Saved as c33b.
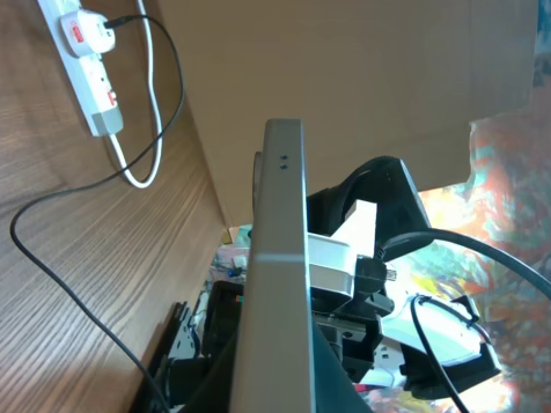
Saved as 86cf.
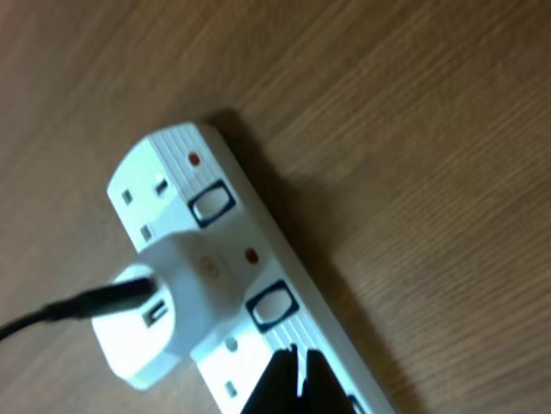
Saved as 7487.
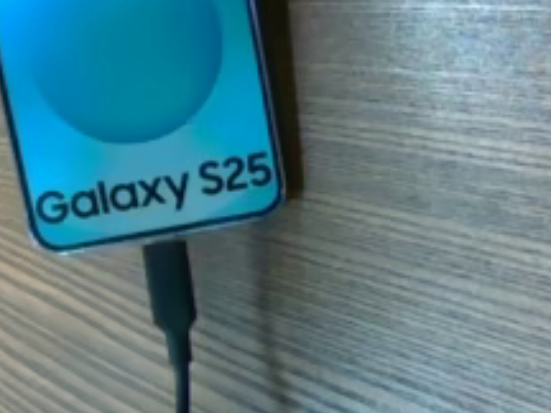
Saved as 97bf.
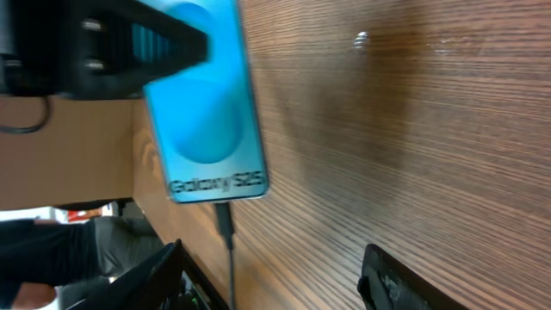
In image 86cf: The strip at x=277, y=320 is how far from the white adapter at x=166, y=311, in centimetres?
~4.6 cm
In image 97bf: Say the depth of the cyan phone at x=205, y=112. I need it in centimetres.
~17.0 cm
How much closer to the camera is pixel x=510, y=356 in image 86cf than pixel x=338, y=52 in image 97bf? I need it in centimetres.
7.4 cm
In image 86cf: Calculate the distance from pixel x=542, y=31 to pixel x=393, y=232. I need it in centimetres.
~9.1 cm
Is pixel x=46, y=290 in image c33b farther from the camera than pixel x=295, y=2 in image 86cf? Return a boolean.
true
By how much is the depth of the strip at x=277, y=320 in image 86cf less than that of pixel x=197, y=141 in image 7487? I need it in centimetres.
3.2 cm
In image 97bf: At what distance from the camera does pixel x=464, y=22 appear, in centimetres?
~15.9 cm
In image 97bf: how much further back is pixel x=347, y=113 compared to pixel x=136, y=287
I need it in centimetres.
~16.1 cm
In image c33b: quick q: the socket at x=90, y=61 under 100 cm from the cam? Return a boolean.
true
